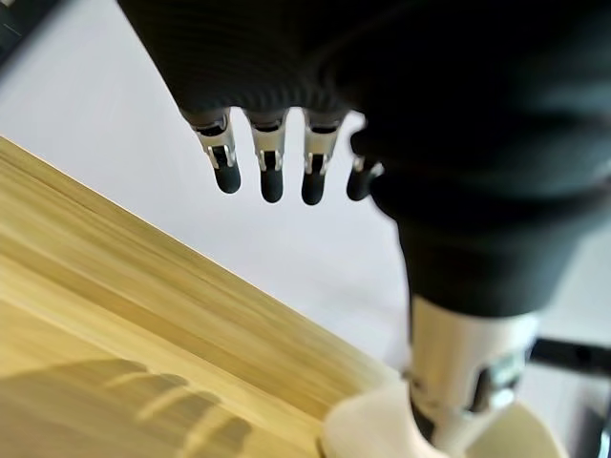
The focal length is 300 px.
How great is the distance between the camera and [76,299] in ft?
0.500

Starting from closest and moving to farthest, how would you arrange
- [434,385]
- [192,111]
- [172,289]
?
[192,111] < [434,385] < [172,289]

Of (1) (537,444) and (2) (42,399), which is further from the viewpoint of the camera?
(1) (537,444)

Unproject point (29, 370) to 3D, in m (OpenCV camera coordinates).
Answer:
(-0.111, 0.048, 0.115)

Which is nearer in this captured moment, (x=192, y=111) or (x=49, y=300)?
(x=192, y=111)

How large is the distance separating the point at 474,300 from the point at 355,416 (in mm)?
101

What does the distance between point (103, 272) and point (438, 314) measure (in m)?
0.175

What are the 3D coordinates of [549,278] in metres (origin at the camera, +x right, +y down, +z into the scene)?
(0.056, 0.007, 0.069)

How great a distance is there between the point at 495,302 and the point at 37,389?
0.161 m

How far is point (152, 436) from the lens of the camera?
0.129m

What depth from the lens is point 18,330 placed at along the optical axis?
0.124 meters

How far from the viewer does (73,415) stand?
0.115 meters

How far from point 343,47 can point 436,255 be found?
1.87 inches

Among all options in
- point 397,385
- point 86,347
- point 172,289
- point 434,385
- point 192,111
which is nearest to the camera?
point 192,111

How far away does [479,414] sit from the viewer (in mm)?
101

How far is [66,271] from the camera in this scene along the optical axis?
157 mm

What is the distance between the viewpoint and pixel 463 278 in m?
0.070

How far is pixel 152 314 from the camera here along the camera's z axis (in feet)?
0.565

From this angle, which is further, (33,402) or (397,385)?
(397,385)

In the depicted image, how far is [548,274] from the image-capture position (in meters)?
0.066

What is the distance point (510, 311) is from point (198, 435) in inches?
5.81

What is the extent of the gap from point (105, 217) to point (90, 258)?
0.029 metres

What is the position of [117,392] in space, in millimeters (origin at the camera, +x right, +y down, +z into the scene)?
(-87, 65, 133)
